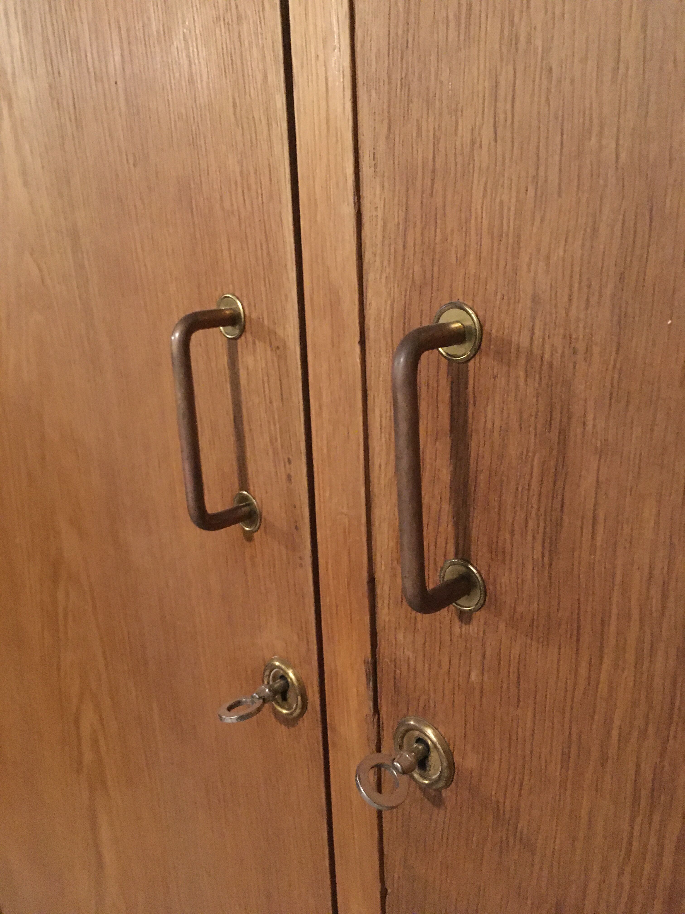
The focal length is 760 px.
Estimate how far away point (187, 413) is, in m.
0.354
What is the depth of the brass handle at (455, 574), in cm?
27.5
